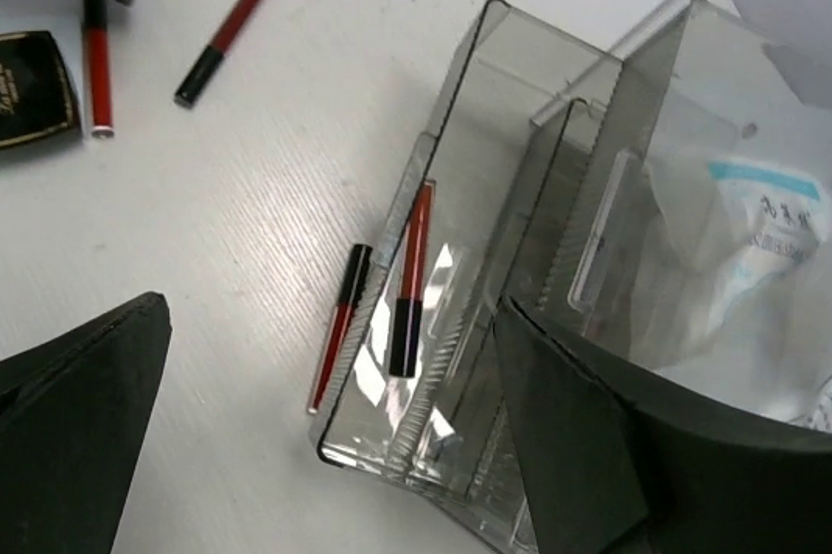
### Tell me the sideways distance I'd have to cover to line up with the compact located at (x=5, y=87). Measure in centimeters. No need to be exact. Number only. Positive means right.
-19

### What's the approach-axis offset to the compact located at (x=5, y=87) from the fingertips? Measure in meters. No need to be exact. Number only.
0.19

